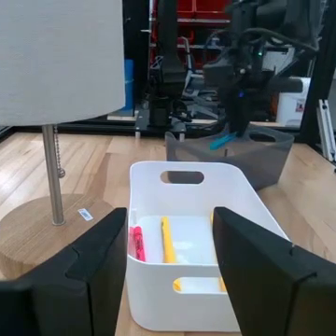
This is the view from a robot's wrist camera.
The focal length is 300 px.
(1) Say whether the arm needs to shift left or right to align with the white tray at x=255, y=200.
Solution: right
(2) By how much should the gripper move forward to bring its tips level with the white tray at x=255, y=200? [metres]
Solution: 0.197 metres
